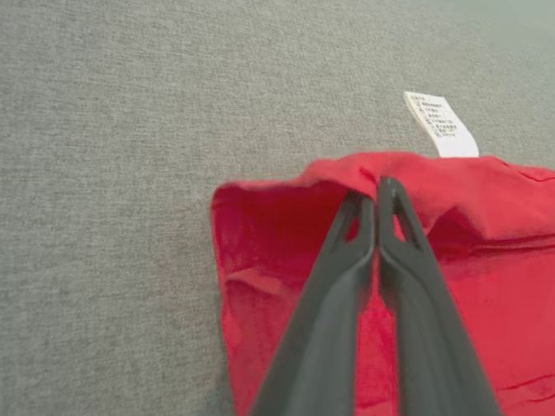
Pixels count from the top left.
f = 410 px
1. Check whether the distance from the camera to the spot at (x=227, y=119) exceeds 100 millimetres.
yes
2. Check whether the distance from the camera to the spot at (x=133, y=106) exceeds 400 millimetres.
no
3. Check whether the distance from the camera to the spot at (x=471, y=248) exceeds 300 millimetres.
no
